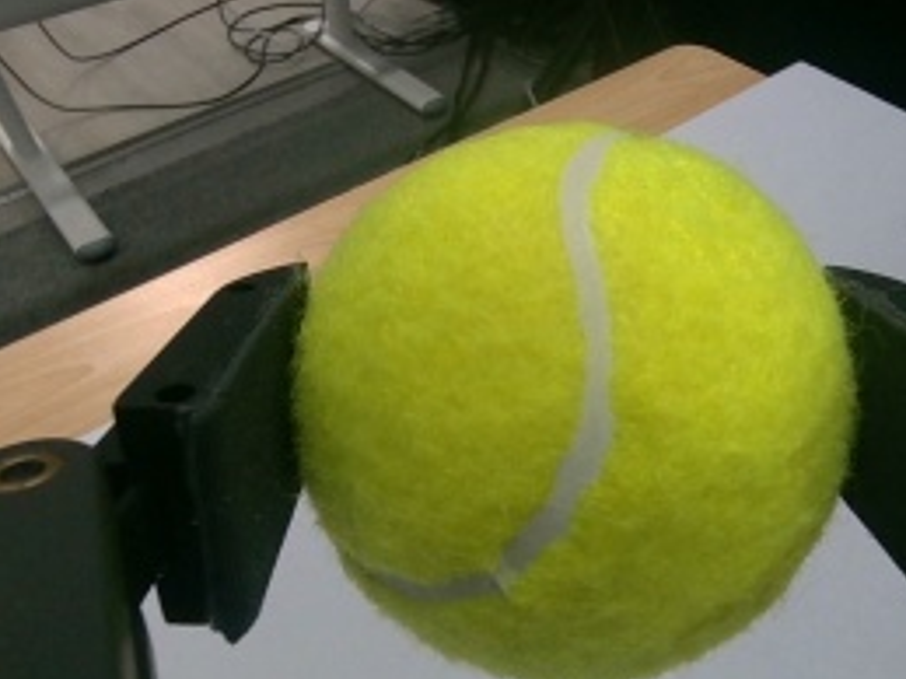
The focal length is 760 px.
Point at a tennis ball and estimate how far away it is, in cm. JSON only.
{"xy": [571, 390], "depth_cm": 7.8}
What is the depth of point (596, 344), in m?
0.078
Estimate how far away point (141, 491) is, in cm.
7.8
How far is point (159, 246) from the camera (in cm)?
141.6
